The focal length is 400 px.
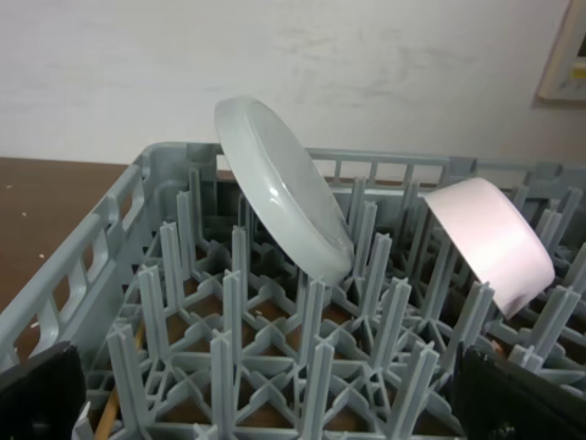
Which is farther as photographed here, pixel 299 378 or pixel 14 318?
pixel 299 378

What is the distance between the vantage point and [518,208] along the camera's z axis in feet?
1.438

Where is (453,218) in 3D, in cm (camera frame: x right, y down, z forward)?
(11.7, -0.1, 29.7)

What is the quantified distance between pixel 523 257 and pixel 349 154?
199 millimetres

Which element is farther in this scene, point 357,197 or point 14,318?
point 357,197

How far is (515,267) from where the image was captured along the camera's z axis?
28.5 centimetres

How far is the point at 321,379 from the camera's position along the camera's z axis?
20.9cm

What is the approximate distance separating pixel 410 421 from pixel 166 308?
200 millimetres

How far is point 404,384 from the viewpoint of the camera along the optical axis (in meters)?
0.216

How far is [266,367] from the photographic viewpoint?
11.29 inches

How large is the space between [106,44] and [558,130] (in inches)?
25.76

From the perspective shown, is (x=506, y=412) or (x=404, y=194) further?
(x=404, y=194)

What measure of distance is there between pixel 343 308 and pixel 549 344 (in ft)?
0.496

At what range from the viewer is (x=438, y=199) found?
1.020 ft

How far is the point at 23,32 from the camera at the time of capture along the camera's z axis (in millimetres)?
512

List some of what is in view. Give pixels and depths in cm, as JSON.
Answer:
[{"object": "plate", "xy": [280, 183], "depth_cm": 26.4}]

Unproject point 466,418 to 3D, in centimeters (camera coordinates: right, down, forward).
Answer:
(4.0, 4.5, 9.2)

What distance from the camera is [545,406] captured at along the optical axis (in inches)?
2.70
